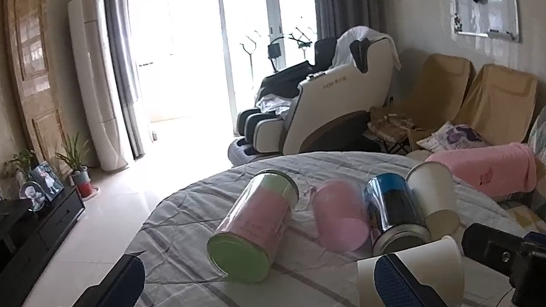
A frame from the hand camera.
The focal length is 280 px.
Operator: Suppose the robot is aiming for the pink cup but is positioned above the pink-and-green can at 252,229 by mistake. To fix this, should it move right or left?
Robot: right
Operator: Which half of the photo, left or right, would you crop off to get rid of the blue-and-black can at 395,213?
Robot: right
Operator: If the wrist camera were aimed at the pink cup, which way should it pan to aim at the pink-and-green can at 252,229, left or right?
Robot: left
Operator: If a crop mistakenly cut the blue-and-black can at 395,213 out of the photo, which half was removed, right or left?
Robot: right
